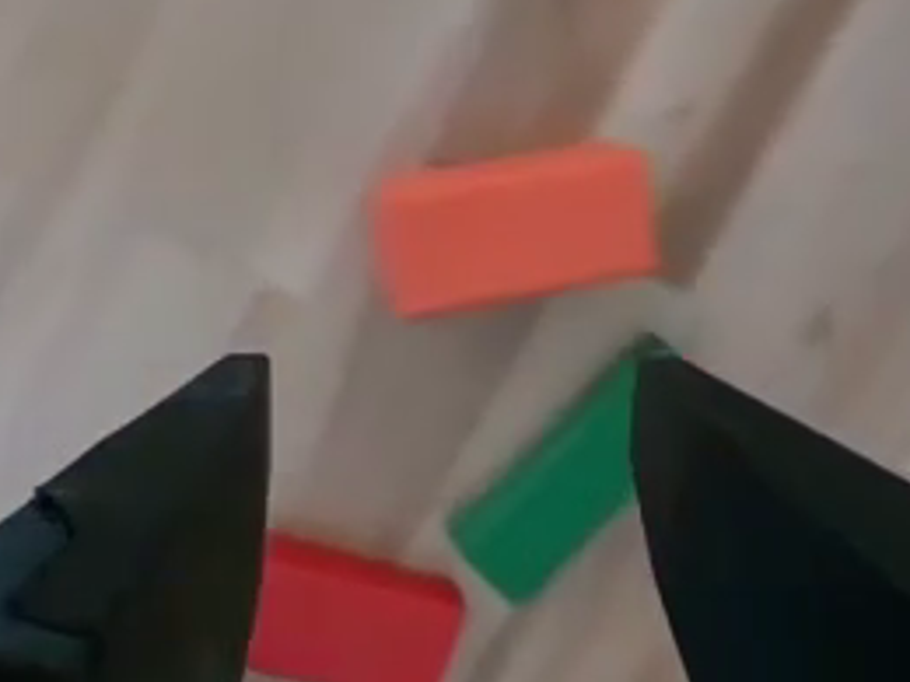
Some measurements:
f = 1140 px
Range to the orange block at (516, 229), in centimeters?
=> 26.2
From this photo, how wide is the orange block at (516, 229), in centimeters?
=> 3.3
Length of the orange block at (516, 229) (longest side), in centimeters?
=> 6.7
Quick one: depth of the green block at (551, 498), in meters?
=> 0.288
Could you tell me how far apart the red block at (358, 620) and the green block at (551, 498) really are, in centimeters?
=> 5.8
